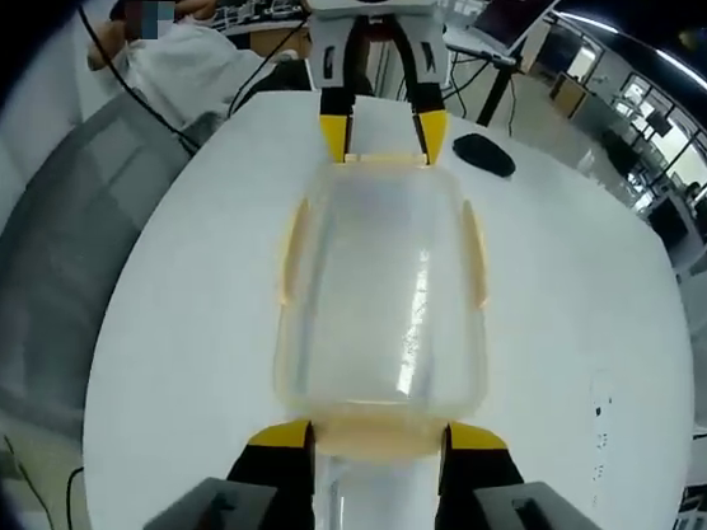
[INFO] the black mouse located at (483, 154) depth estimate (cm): 35
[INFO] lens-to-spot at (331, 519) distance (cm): 14
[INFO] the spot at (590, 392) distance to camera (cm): 19
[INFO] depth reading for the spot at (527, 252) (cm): 28
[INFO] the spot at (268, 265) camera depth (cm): 25
